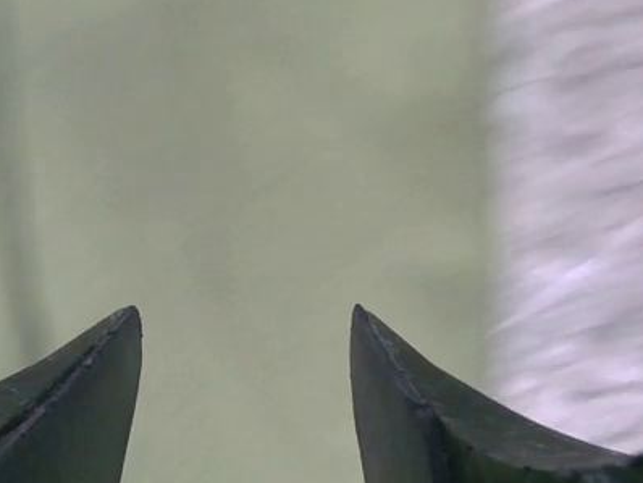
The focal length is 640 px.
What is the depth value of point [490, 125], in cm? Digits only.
23.8
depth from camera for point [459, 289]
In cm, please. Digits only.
25.0
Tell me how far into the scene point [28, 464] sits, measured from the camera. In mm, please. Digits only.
76
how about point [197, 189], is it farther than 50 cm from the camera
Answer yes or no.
no
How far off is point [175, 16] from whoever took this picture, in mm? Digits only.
267
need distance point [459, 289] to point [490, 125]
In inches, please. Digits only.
2.5
